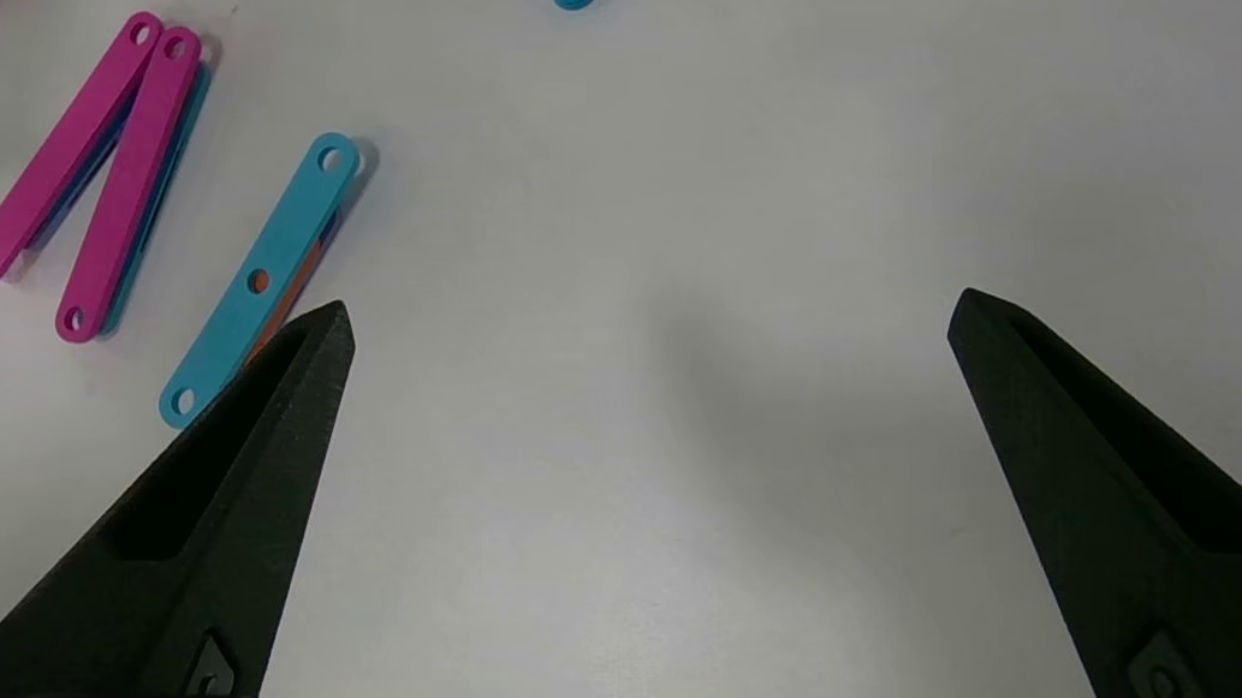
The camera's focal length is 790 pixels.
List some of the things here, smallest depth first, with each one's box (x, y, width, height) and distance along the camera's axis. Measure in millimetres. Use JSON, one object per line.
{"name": "blue plastic strip", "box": [159, 133, 202, 296], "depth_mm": 274}
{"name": "magenta plastic strip", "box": [57, 28, 145, 314], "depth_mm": 298}

